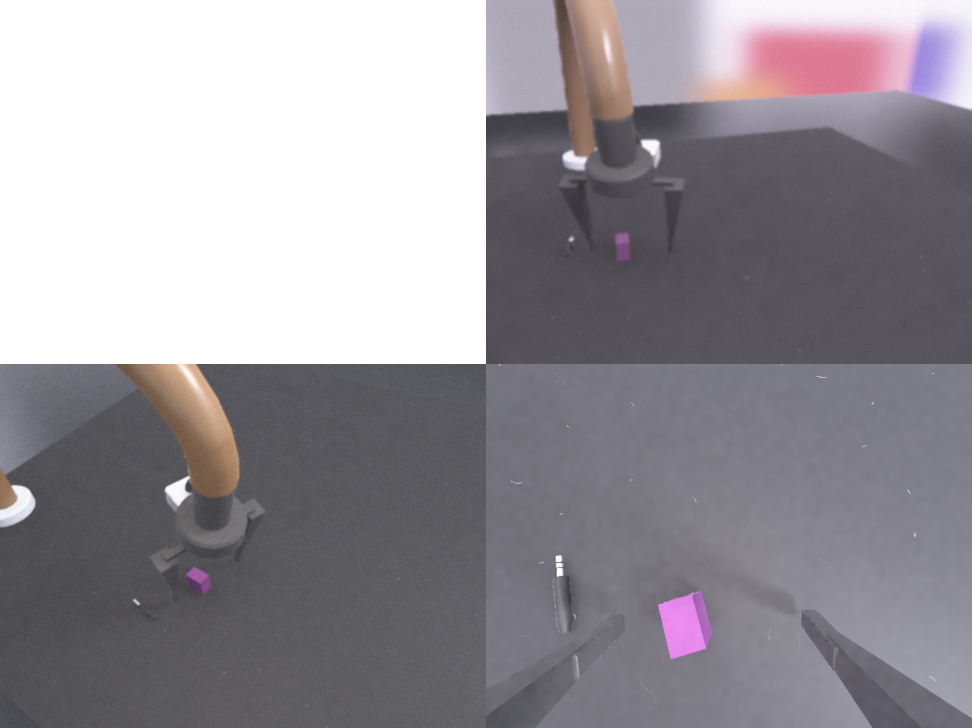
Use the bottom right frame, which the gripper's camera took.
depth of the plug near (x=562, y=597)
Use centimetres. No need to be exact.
Approx. 12 centimetres.
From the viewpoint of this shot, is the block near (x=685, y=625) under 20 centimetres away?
Yes.
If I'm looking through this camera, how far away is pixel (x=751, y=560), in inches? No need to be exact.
Approx. 5 inches.
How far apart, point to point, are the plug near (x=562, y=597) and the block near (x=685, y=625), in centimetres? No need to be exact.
Approx. 8 centimetres.
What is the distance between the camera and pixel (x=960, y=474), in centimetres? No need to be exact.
Approx. 13 centimetres.
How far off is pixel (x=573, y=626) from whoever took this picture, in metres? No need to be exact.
Approx. 0.13 metres.
